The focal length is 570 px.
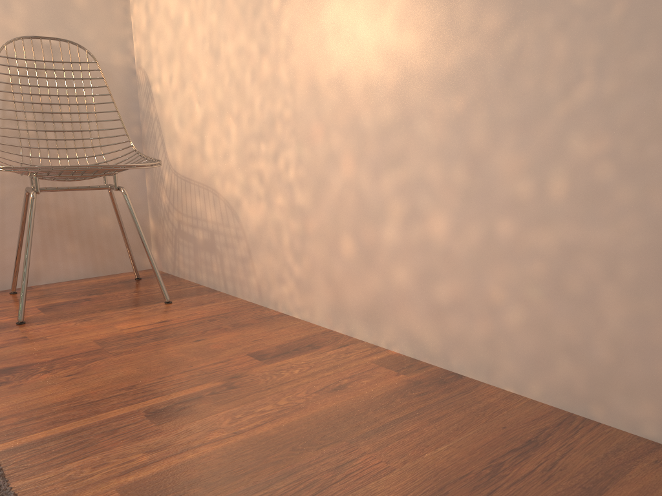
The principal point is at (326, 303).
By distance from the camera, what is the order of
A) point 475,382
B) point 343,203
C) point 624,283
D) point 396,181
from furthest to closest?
point 343,203 > point 396,181 > point 475,382 > point 624,283

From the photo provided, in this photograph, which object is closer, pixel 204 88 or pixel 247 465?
pixel 247 465

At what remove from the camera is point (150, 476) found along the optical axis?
0.91 metres

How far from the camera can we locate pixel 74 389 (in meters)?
1.25

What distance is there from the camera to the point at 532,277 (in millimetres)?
1132

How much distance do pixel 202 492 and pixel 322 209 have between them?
0.92 meters

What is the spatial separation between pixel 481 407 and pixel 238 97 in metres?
1.23

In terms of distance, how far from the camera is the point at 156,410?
1.14m

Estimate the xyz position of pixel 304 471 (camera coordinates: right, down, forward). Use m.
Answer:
(-0.04, 0.27, 0.92)

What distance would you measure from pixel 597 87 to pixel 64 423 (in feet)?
3.75

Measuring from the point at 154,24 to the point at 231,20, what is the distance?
541 mm

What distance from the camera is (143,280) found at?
2.29 m

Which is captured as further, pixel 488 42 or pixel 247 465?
pixel 488 42

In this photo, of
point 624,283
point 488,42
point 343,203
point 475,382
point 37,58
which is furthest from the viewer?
point 37,58

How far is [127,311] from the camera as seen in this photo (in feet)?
6.08

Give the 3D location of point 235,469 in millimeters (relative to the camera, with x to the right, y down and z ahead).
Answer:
(-149, 271, 931)

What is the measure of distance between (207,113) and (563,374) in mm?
1446

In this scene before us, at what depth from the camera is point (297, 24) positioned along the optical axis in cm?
153

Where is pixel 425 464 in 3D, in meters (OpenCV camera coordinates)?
(0.16, 0.27, 0.94)

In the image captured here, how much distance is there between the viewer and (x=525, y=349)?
117cm

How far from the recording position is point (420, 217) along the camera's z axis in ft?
4.34

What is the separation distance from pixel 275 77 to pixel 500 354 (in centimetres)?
101

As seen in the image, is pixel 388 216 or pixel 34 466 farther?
pixel 388 216
